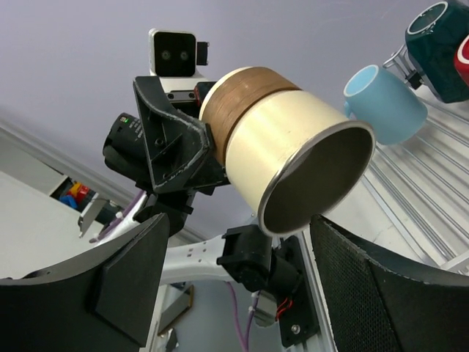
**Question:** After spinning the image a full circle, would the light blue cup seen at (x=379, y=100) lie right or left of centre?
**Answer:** right

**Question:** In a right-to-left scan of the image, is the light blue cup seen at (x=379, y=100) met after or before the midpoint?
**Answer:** before

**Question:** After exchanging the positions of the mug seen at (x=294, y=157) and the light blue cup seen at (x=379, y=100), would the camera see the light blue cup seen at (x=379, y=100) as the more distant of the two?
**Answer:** no

